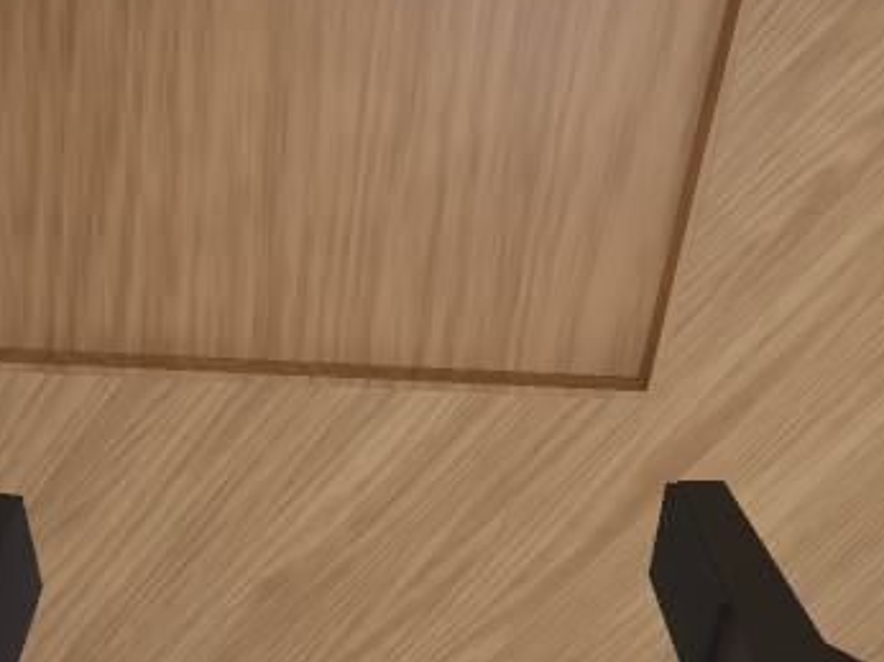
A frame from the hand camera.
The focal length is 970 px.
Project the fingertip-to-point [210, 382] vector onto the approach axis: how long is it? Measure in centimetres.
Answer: 20.5
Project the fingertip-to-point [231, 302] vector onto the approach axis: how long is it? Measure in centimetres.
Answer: 20.6
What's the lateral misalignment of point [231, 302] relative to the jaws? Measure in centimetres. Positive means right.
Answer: -3.8
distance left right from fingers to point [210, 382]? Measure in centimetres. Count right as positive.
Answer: -4.7
